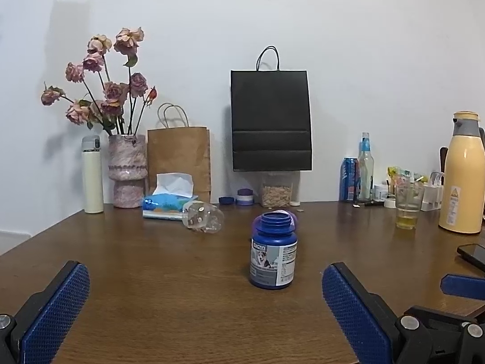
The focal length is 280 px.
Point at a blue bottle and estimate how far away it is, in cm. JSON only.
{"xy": [273, 252], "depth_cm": 34.2}
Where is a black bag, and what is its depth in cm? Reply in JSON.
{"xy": [270, 120], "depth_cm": 82.0}
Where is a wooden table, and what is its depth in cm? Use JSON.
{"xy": [161, 301], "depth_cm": 32.6}
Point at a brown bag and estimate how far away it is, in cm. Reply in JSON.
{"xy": [178, 160], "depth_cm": 89.9}
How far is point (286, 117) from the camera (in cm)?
81.2
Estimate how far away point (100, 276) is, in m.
0.382
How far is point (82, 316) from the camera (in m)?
0.274
